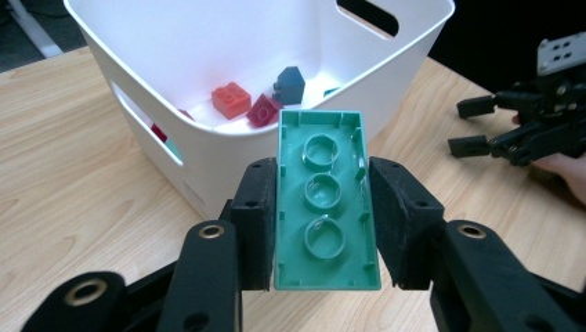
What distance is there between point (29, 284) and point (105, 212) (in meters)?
0.069

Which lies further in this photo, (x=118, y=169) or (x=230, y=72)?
(x=230, y=72)

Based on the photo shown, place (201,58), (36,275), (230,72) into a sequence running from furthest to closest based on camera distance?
(230,72) > (201,58) > (36,275)

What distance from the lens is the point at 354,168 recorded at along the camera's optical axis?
0.111m

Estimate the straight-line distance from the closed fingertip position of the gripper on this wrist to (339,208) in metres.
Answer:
0.018

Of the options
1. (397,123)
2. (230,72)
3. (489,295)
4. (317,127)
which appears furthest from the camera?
(397,123)

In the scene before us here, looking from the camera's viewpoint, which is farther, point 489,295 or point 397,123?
point 397,123

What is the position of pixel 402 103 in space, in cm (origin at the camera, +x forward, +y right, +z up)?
(39.9, 14.6, 8.5)

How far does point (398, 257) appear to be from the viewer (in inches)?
3.10

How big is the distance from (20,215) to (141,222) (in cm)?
9.7

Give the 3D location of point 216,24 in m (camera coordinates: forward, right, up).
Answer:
(0.293, -0.076, 0.140)

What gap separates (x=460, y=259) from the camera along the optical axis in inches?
2.37

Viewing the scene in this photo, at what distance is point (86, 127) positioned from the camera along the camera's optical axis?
308mm

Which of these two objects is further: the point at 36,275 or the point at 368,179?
the point at 36,275

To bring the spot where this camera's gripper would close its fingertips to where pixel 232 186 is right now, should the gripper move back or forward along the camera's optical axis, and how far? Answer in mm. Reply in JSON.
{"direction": "forward", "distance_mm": 61}

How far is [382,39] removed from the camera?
0.318 meters

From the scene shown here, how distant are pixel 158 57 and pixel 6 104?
18.6 centimetres

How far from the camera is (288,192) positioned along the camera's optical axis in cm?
10.0

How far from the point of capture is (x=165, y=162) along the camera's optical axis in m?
0.230

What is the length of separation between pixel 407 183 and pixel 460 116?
1.208ft

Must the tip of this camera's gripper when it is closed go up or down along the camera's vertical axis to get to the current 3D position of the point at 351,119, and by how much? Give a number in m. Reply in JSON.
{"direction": "up", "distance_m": 0.027}

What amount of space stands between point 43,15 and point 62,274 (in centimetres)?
177.3

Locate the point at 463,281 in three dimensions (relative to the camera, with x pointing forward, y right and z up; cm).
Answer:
(5.8, 3.3, -2.2)

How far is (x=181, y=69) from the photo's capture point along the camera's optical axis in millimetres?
295

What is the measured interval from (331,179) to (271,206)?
0.075 ft

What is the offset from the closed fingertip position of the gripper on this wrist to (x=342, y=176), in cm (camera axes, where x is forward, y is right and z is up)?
(-0.6, 0.8, 0.4)

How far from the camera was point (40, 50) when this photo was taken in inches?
48.72
